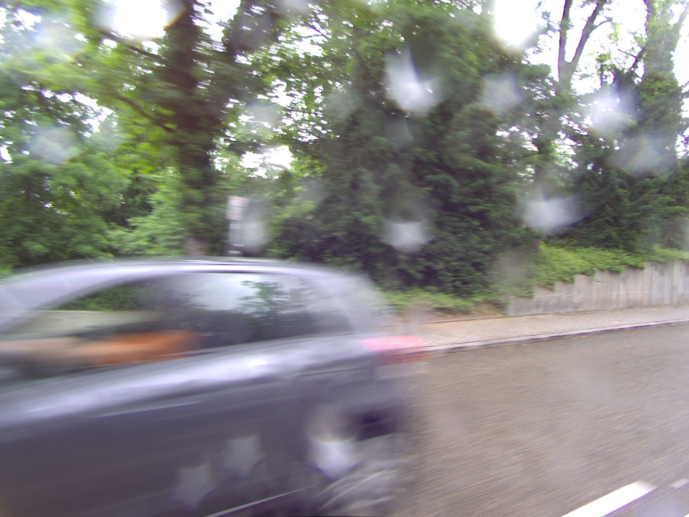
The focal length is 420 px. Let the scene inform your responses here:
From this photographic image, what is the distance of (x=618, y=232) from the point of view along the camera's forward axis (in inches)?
597

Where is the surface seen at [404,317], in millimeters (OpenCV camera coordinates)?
(424, 403, 3006)

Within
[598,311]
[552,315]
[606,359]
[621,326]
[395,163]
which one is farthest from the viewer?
[598,311]

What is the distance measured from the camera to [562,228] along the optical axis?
15.8m

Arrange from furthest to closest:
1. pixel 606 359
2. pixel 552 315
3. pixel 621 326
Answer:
pixel 552 315 > pixel 621 326 > pixel 606 359

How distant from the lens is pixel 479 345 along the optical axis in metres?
7.86

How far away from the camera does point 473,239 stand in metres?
11.5

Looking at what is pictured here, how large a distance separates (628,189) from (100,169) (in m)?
23.2

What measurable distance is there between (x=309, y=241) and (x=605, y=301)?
10364mm

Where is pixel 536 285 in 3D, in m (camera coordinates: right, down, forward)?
(5.58, 0.77, 12.42)

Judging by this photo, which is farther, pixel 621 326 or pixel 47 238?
pixel 47 238

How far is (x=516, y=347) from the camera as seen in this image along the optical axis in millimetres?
7676

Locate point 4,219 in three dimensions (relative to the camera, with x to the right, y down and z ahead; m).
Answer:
(-16.55, -1.82, 20.31)

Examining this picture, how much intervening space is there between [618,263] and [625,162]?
3.59 m

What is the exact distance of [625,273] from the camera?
1510 centimetres

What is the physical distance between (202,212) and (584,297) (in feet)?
39.1

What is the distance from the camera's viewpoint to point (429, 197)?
1132cm

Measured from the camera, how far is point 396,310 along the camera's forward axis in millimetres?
3235

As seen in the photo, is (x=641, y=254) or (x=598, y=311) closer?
(x=598, y=311)

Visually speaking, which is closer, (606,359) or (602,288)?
(606,359)

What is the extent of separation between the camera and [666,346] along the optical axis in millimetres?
8087

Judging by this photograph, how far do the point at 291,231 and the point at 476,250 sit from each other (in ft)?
17.0

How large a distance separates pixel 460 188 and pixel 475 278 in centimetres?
255
